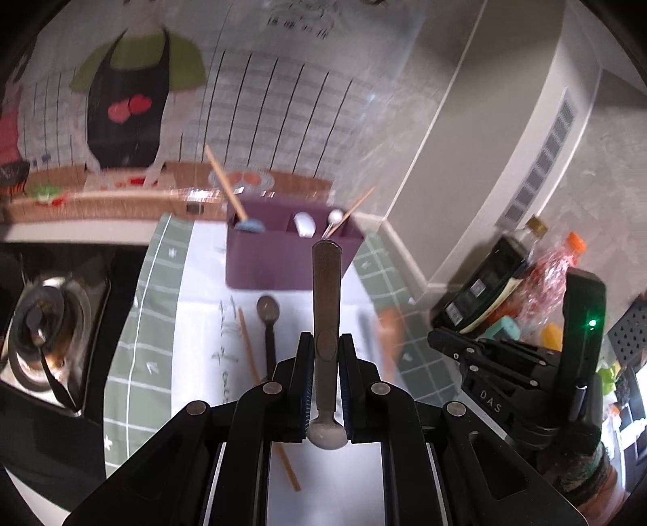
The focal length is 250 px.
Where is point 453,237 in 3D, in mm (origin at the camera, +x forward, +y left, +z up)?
(359, -207, 57)

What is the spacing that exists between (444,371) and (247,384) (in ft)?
0.94

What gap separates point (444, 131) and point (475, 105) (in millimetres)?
86

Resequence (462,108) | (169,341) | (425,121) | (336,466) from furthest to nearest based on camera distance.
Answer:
(425,121) > (462,108) > (169,341) > (336,466)

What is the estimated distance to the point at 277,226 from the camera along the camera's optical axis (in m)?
0.36

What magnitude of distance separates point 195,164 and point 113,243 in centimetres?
19.6

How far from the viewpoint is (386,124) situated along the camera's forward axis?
14.76 inches

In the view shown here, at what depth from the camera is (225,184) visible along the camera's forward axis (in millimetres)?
298

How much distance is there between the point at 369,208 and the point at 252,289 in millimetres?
302

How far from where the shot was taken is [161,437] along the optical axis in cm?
4.7

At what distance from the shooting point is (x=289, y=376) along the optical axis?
8.7 centimetres

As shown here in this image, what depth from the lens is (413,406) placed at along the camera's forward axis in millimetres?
64

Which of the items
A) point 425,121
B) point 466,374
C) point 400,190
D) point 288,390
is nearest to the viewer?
point 288,390

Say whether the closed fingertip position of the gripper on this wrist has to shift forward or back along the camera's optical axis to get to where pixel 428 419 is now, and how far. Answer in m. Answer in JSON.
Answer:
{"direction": "back", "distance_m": 0.069}

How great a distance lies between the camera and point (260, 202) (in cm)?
33.4

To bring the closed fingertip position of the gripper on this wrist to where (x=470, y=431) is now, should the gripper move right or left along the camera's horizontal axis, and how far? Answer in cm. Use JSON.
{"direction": "right", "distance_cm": 4.1}

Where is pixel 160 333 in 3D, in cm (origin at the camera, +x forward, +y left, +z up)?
(24.2, 19.4, -7.1)

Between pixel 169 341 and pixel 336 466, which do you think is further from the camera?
pixel 169 341

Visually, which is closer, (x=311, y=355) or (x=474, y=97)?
(x=311, y=355)

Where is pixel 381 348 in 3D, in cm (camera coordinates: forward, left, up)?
(34.9, -8.4, -11.1)

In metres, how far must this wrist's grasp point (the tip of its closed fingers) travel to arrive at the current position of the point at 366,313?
0.27

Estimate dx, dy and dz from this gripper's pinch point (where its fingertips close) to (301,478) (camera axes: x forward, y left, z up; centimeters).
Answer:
(5.8, 2.3, -17.4)

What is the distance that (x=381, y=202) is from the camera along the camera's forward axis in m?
0.50

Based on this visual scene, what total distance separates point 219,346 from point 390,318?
0.26 metres

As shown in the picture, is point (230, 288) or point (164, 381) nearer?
point (164, 381)

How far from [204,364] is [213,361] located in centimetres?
1.2

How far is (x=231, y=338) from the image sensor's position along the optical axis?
286mm
